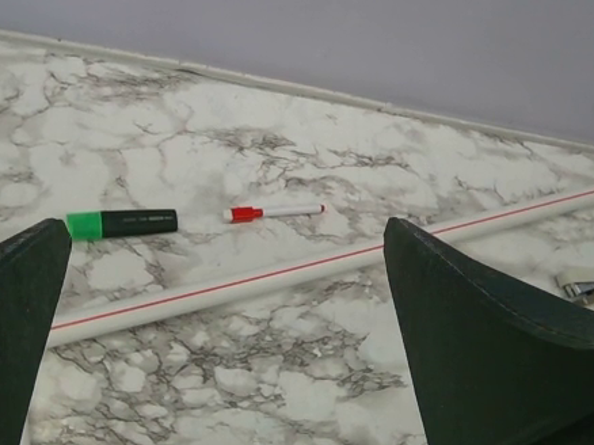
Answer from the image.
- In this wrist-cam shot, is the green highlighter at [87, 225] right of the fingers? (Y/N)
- N.
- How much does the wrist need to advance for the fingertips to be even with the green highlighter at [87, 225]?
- 0.192 m.
